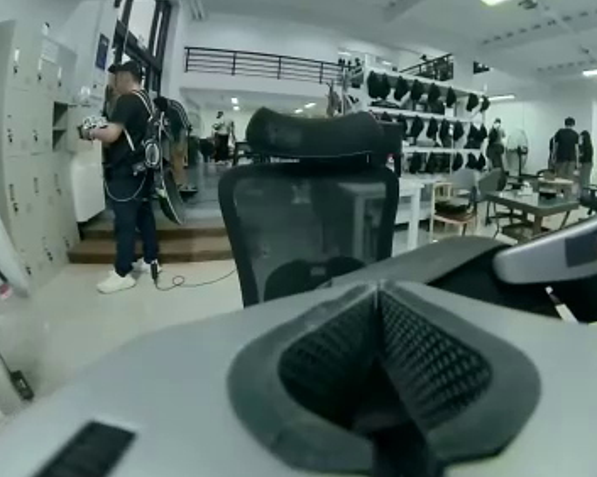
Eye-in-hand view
- distance from camera to pixel x=383, y=87, in metres? Digits only.
= 2.13
- What's the distance to pixel x=266, y=197 from the camera position, in metres? Digits only.
= 0.73
- Which of pixel x=202, y=205 and pixel x=149, y=224 is at the front, depth-wise?
= pixel x=149, y=224
- Is pixel x=447, y=119 less than 6 m away from where the picture was taken? Write 1 for yes and 0 for no.
= 1
- which one closer to camera, pixel x=418, y=0 or pixel x=318, y=12?
= pixel x=418, y=0
- How far is pixel x=266, y=197 located from pixel x=383, y=87, in metres? Digits only.
= 2.16
- Length of the straight line joining pixel x=318, y=12 and pixel x=418, y=0, in metres? Digits only.
= 1.19
